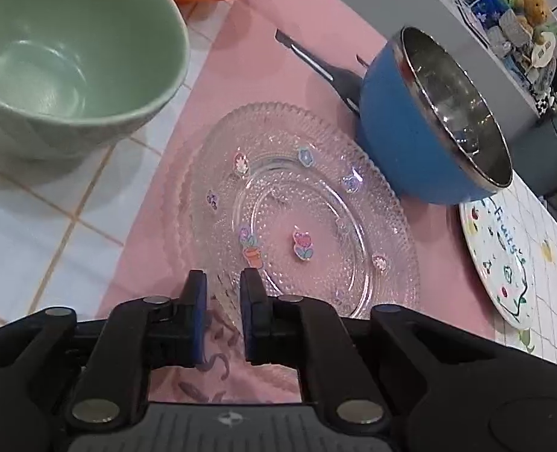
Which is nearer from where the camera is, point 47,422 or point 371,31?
point 47,422

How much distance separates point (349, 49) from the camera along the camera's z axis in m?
0.36

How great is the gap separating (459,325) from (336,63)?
214mm

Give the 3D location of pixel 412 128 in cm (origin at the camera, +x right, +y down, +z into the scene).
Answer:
(7.6, -5.3, 24.2)

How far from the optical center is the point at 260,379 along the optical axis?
0.577 feet

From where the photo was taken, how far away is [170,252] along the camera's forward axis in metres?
0.17

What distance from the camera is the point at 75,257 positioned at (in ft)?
0.48

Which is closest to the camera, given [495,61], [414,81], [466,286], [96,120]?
[96,120]

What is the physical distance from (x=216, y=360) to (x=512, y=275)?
1.080 feet

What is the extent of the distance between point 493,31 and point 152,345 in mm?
1722

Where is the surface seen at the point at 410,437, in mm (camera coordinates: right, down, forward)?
(20, 31, 59)

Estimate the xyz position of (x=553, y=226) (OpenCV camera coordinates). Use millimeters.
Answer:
(416, 12, 593)

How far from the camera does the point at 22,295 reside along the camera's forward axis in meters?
0.13

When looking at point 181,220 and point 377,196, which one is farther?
point 377,196

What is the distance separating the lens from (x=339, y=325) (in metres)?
0.10

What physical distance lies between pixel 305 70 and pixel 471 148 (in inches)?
5.33

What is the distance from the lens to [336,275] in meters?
0.22

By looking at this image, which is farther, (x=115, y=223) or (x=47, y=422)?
(x=115, y=223)

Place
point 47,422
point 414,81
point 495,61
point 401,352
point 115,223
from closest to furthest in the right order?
point 47,422 < point 401,352 < point 115,223 < point 414,81 < point 495,61

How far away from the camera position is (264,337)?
0.344 ft

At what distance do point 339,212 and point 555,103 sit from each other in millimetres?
1828

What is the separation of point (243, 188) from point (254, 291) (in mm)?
90

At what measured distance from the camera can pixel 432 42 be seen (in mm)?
297
